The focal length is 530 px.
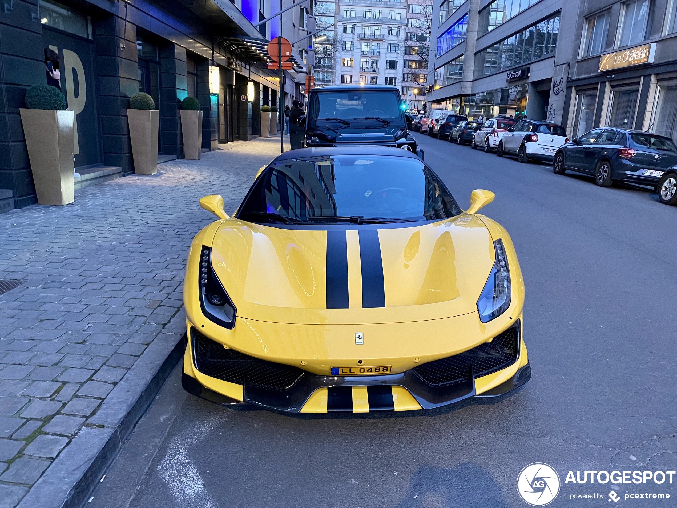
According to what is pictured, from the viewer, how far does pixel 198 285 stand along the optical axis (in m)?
2.99

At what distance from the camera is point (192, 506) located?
2.27 metres

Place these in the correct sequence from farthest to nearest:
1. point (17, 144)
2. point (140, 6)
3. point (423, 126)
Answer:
point (423, 126) → point (140, 6) → point (17, 144)

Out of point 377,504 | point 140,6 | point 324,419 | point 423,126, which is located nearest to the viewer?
point 377,504

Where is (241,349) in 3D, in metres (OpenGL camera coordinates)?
(-0.47, -0.46, -2.57)

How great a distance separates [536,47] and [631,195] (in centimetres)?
2634

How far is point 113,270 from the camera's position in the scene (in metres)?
5.07

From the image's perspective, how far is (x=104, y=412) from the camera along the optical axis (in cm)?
275

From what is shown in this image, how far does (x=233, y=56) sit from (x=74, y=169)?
13.8 meters

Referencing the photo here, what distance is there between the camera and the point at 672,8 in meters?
21.3

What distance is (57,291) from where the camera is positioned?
443 cm

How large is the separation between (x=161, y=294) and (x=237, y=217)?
1150 mm

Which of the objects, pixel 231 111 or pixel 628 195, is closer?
pixel 628 195

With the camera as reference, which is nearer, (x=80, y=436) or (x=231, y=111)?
(x=80, y=436)

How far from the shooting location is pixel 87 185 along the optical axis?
991 cm

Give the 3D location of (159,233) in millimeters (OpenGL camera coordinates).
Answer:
(-2234, 259, -6609)

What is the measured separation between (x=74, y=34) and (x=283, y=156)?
8103 mm

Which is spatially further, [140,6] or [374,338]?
[140,6]

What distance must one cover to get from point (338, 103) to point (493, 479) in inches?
331

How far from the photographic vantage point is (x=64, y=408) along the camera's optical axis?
9.07ft

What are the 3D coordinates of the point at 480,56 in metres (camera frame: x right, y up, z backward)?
(13.29, 18.48, -49.69)

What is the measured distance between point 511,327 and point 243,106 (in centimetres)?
2486

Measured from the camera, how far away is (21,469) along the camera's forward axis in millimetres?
2301
